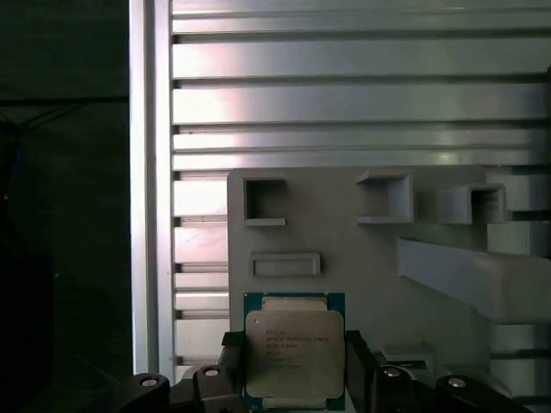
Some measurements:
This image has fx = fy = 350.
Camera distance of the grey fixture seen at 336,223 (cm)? 29.0 centimetres
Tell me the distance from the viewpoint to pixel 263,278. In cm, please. 28.8 centimetres
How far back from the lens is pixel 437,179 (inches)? 11.5 inches
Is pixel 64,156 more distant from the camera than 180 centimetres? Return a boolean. false
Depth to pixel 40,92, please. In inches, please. 45.9 inches
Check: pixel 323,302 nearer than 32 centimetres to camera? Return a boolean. true
